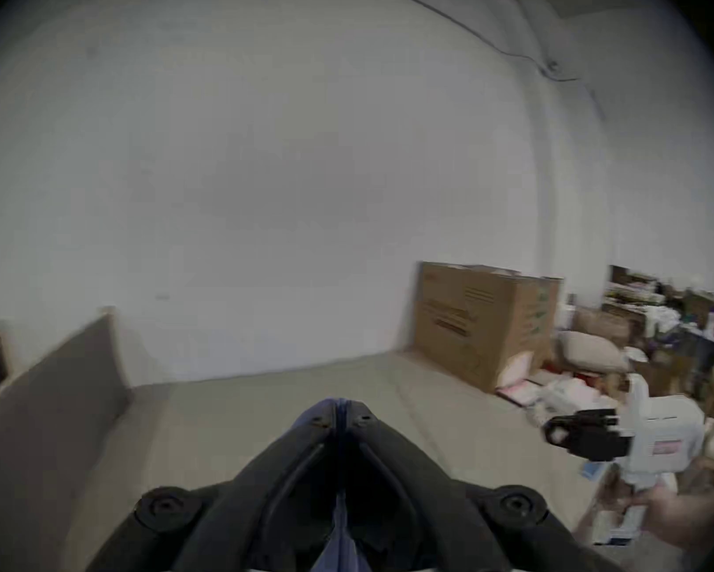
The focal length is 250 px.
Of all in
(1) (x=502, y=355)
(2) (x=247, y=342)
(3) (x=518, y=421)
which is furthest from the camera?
(2) (x=247, y=342)

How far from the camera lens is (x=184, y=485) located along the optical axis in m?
0.40

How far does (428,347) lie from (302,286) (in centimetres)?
74.3

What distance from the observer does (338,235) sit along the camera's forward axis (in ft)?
3.71

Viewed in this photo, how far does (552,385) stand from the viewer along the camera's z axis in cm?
83.7

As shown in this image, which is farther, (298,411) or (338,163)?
(338,163)

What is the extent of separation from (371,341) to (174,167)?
4.099 ft

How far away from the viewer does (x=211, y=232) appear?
886 mm

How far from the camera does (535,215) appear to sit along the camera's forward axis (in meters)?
1.90

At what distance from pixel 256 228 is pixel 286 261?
0.19 m

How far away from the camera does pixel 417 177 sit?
1278 millimetres

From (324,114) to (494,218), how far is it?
4.361ft

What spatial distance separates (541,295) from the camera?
938mm

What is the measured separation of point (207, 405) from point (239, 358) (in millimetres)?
266

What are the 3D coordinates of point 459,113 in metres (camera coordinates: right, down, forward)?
(0.701, -1.158, 1.351)

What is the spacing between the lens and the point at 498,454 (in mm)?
576

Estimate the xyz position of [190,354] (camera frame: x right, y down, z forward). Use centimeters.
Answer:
(-71.9, 29.1, 90.0)

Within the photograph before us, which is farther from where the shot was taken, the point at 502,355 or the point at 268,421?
the point at 502,355

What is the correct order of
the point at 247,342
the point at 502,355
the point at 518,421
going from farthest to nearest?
1. the point at 247,342
2. the point at 502,355
3. the point at 518,421

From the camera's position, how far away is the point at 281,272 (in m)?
1.04

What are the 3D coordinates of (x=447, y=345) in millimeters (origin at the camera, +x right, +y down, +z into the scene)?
(450, 286, 1167)

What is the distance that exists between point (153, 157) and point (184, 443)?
1095 mm

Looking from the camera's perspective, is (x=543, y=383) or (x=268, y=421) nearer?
(x=268, y=421)
